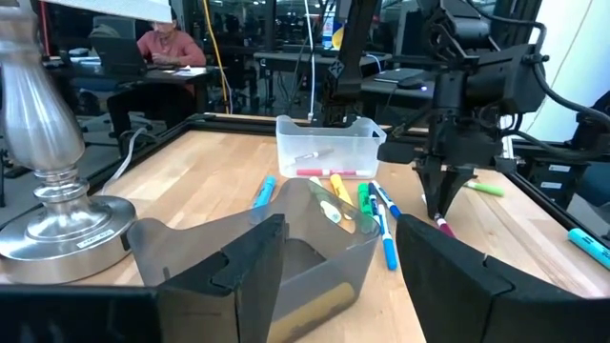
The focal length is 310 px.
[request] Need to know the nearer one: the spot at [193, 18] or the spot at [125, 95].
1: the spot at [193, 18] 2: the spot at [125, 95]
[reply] 2
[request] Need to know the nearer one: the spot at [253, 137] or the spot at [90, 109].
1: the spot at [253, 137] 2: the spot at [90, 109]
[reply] 1
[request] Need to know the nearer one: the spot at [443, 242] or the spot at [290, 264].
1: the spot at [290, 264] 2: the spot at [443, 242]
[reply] 2
